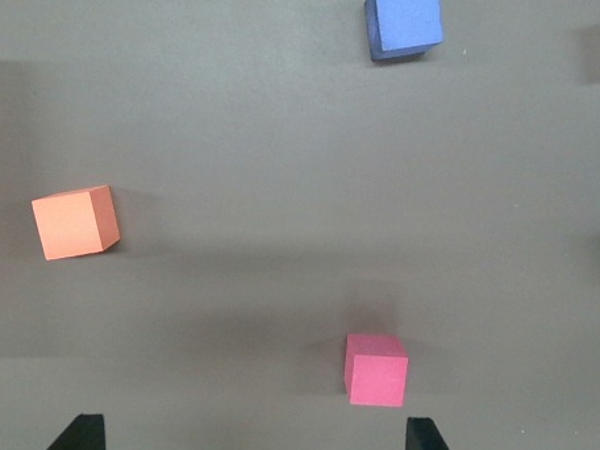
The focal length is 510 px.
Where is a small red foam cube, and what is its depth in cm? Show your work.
Location: (375, 370)
Opposite edges: (374, 406), (378, 334)
Size in the image = √((378 − 374)² + (406 − 334)²) = 72 px
Physical size ≈ 8.2 cm
Depth = focal length × physical size ÷ size in the image = 510 × 8.2 ÷ 72 = 58.1 cm
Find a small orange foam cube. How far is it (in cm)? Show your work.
Location: (75, 223)
Opposite edges: (38, 231), (115, 215)
Size in the image = √((115 − 38)² + (231 − 215)²) = 79 px
Physical size ≈ 7.9 cm
Depth = focal length × physical size ÷ size in the image = 510 × 7.9 ÷ 79 = 51.0 cm
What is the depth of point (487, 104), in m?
0.552
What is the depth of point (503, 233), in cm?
58.2
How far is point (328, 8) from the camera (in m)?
0.529
